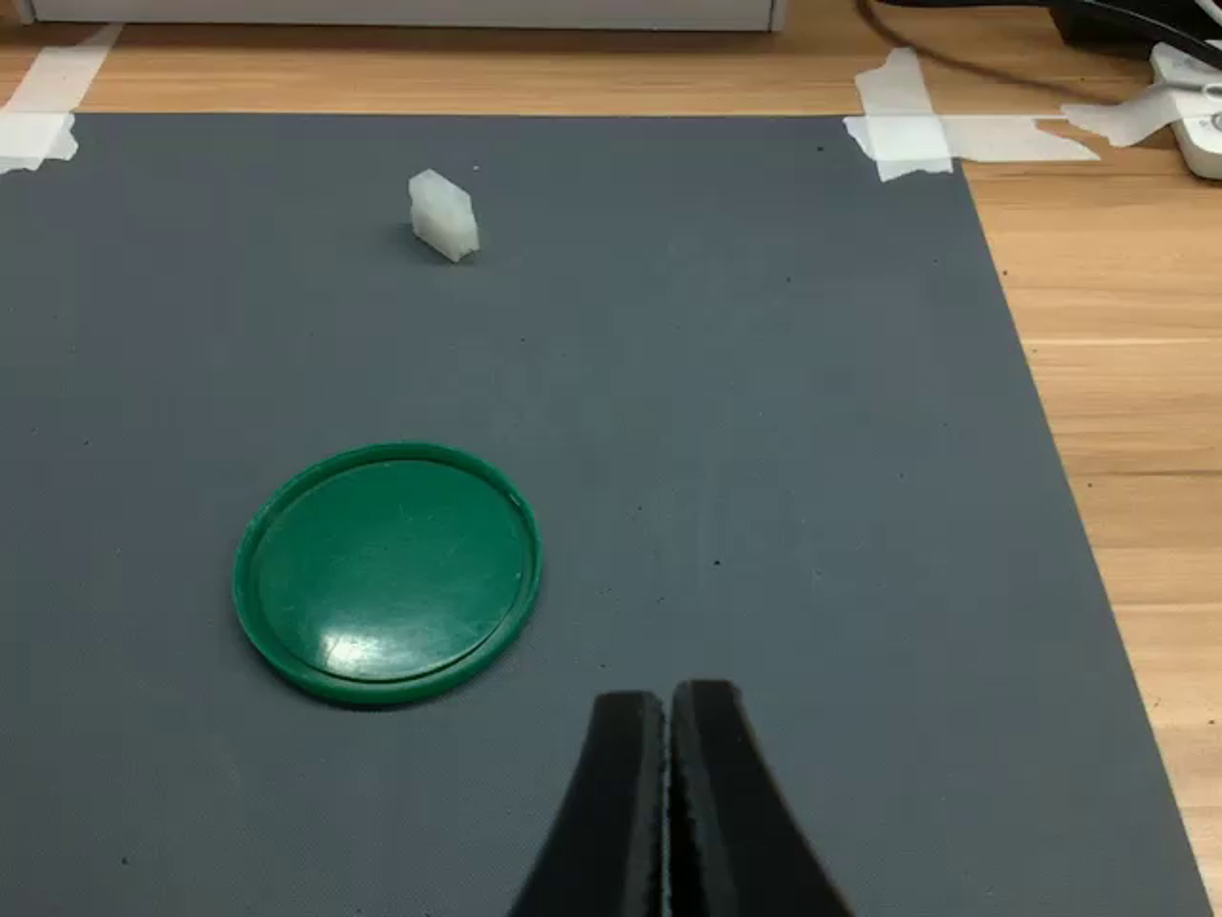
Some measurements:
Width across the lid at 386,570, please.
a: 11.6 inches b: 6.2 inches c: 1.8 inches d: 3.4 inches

d: 3.4 inches

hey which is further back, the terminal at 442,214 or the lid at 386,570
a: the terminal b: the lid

a: the terminal

